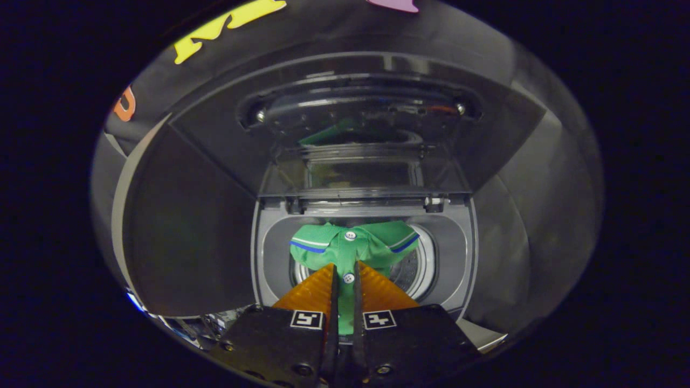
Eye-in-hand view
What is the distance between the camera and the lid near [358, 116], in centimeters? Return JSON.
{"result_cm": 13.0}
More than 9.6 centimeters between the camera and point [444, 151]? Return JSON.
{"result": true}
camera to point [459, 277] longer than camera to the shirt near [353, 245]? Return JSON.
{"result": true}
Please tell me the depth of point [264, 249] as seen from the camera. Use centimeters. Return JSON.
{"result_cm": 26.7}
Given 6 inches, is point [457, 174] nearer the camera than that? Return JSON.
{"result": false}
